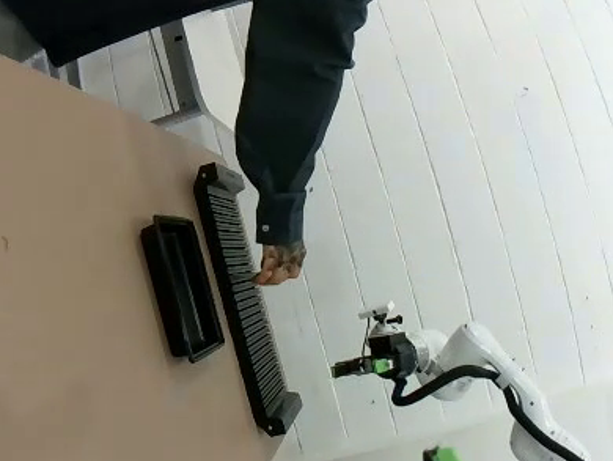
Find the distance between the spot at (x=29, y=126) and the camera. Reply in plain English. The camera is 0.50 metres from the spot at (x=29, y=126).
Does the camera see the spot at (x=533, y=114) from a shorter distance than the spot at (x=379, y=328)? No.
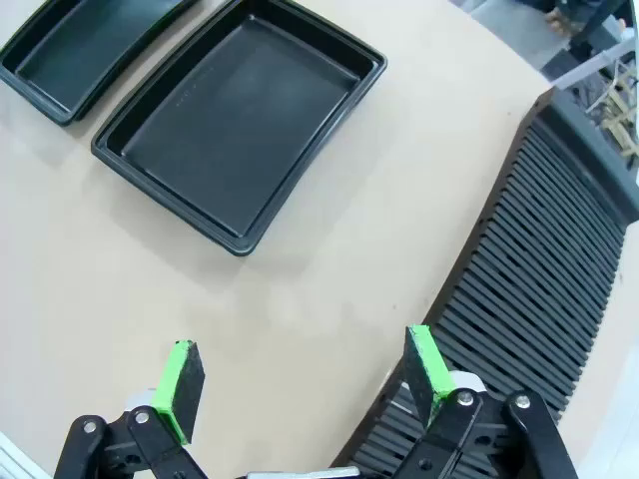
Find the distance between the spot at (x=27, y=91) and the camera. Reply in plain English. The camera is 0.20 metres from the spot at (x=27, y=91).
Does the camera see the spot at (x=506, y=47) from a shorter distance than the spot at (x=213, y=420)? No.
